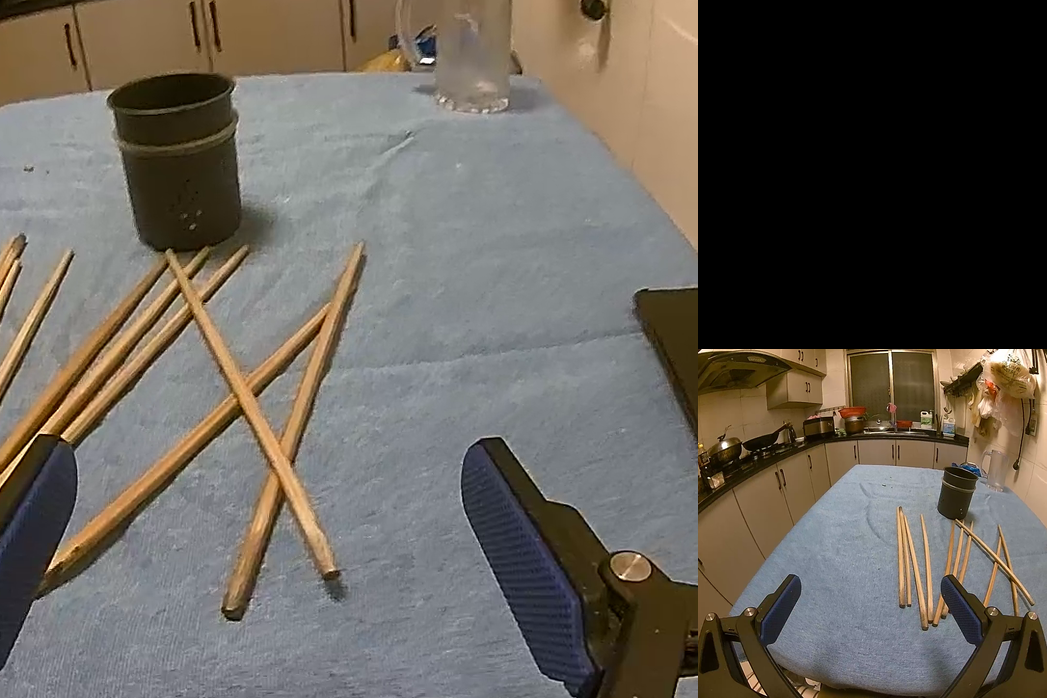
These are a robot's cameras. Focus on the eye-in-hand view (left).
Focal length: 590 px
The range from the camera to the table at (472, 216) is 41.8 cm.
The true width of the dark cylindrical utensil holder at (183, 168) is 7.5 cm.
The distance between the lens and the dark cylindrical utensil holder at (183, 168) is 35.5 cm.
